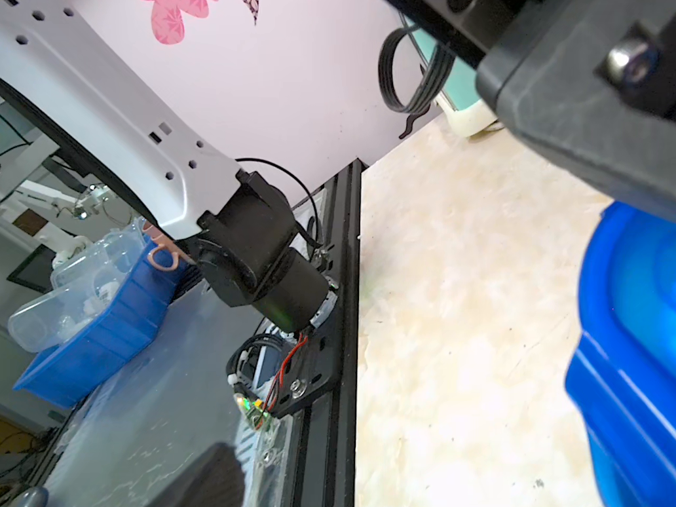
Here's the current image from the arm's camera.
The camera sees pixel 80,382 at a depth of 31.8 inches.
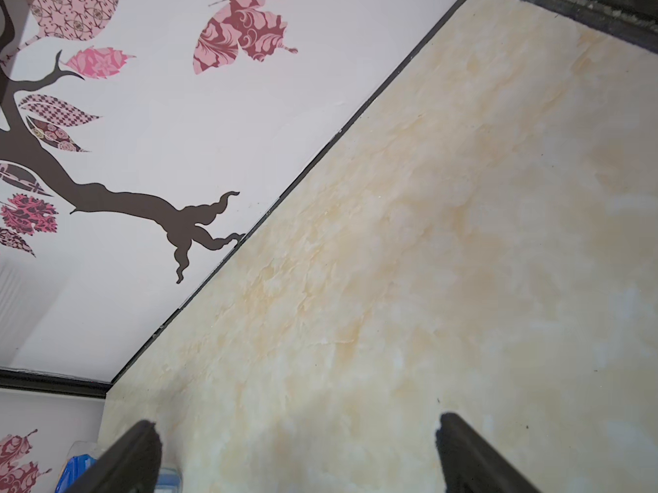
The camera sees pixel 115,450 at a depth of 3.0 inches.
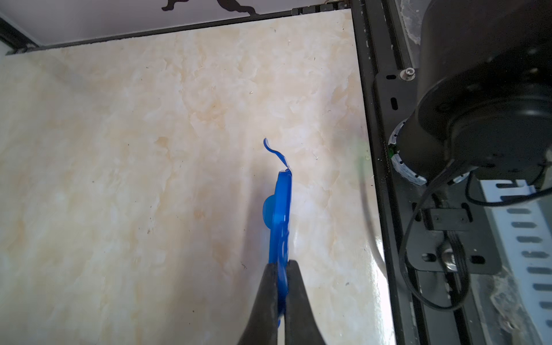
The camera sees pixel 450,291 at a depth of 6.3 inches.
